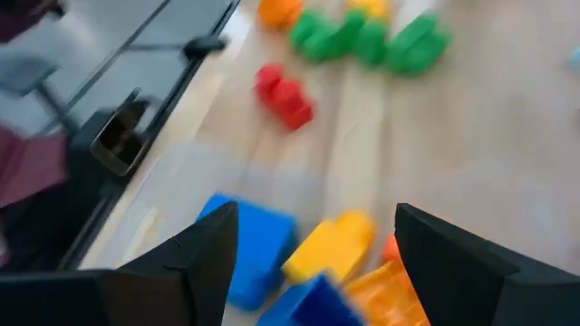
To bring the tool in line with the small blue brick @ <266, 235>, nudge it left.
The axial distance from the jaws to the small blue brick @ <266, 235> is 5.6 centimetres.
